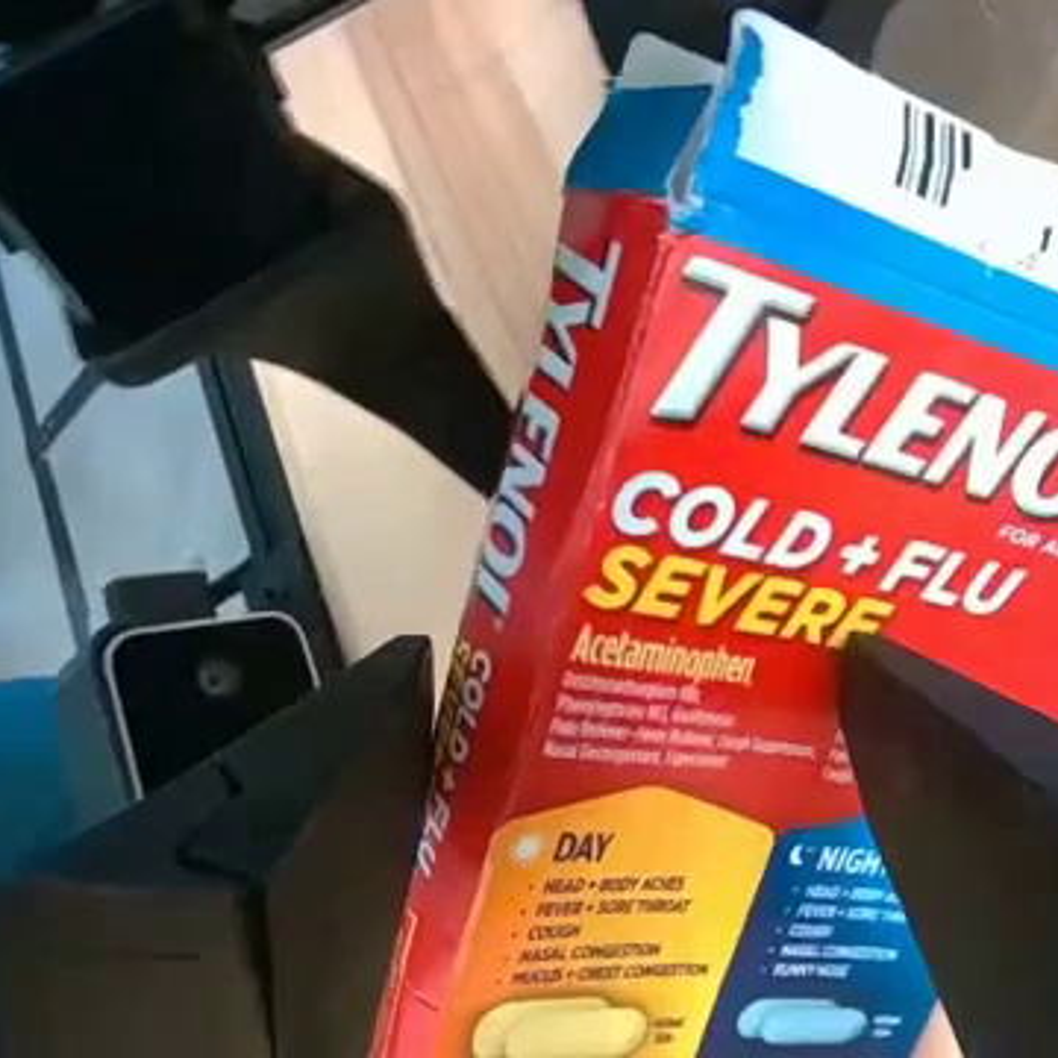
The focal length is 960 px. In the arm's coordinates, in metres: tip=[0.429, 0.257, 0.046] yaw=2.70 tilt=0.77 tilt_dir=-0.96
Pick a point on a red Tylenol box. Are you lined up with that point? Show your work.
Red Tylenol box: at (812, 592)
Where the gripper would land if it went straight down: (663, 694)
Offset right in the picture ≈ 0.020 m
Offset up in the picture ≈ 0.012 m
Picture right, in the arm's axes = (cos(yaw), sin(yaw)) = (cos(2.70), sin(2.70)) = (-0.904, 0.427)
Picture up, in the arm's axes = (-sin(yaw), cos(yaw)) = (-0.427, -0.904)
Move = offset right · picture right + offset up · picture up = 0.020 · (-0.904, 0.427) + 0.012 · (-0.427, -0.904) = (-0.023, -0.002) m
Goal = tip + move = (0.429, 0.257) + (-0.023, -0.002) = (0.406, 0.255) m
Distance to move = √((-0.023)² + (-0.002)²) = 0.023 m
Lined up (within 0.02 m)? 0.023 ≥ 0.02, so no
